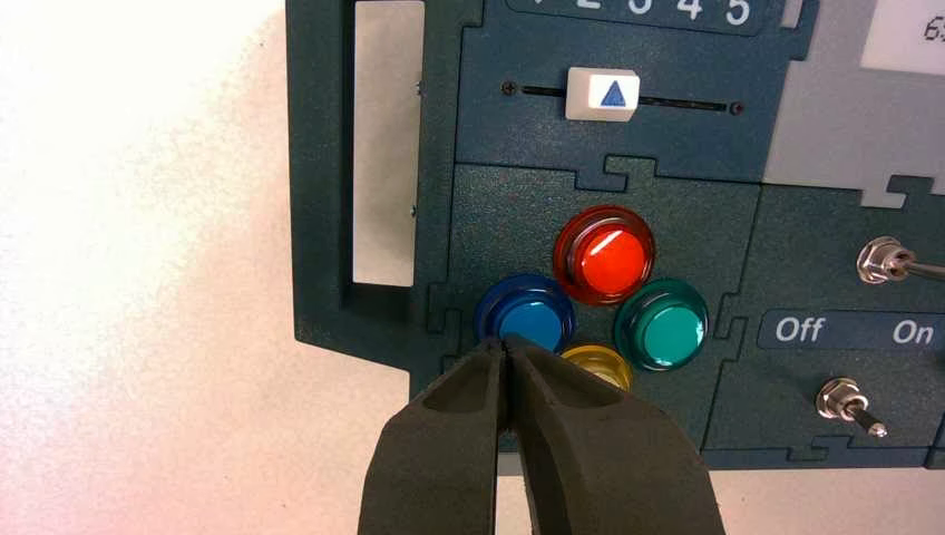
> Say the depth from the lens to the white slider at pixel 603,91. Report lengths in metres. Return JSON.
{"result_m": 0.13}
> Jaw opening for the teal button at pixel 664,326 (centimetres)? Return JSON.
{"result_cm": 3}
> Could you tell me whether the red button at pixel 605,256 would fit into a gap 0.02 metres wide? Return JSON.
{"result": false}
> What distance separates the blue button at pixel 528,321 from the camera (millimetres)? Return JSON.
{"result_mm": 149}
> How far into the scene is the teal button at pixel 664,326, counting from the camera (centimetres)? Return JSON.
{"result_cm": 16}
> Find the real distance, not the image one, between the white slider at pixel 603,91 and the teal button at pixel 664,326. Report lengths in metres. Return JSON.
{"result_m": 0.08}
